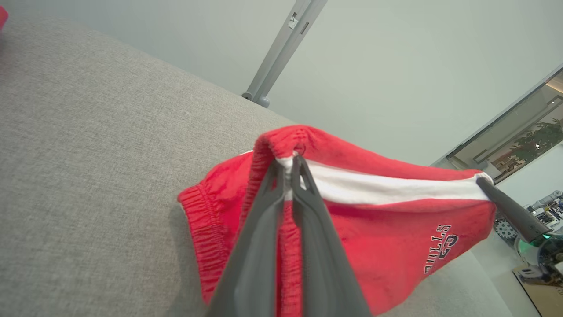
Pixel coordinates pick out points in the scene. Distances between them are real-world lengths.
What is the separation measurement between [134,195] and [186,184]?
0.131 feet

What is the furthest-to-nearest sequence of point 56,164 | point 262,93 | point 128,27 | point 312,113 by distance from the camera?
point 312,113, point 262,93, point 128,27, point 56,164

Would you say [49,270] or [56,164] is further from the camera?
[56,164]

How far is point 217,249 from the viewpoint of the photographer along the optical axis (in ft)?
0.496

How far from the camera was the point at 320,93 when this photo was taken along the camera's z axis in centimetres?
74.8

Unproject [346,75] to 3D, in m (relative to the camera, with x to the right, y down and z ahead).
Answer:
(0.219, -0.253, 0.715)

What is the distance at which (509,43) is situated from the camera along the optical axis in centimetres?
72.5

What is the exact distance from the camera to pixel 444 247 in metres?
0.248

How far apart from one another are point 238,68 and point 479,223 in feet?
2.084

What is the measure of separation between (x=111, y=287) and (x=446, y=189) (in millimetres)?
300

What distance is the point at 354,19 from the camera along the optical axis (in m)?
0.605

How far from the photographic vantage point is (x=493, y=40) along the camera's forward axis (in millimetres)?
712

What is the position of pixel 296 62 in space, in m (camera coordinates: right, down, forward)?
(0.049, -0.276, 0.665)

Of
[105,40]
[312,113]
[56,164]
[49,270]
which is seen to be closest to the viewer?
[49,270]

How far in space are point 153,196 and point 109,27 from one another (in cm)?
59.7

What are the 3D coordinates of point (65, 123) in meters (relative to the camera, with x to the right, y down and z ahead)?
(-0.170, -0.022, 0.162)

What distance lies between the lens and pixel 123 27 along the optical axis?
0.525 meters

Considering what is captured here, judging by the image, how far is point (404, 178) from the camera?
0.627ft

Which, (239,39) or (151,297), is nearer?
(151,297)

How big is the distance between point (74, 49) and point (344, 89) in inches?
27.63

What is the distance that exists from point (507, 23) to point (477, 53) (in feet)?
0.408

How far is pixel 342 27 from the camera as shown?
2.015 ft

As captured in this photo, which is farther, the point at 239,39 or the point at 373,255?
the point at 239,39
